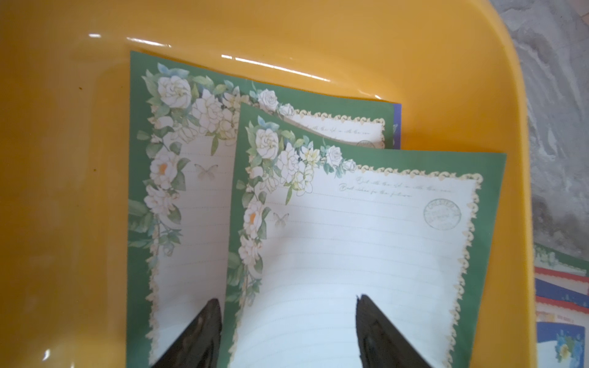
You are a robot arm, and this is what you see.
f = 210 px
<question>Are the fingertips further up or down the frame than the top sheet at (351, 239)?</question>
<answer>Down.</answer>
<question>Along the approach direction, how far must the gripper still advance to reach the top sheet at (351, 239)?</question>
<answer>4cm.</answer>
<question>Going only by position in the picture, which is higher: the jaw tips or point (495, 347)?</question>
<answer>The jaw tips.</answer>
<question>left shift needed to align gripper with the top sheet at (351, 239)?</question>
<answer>No.</answer>
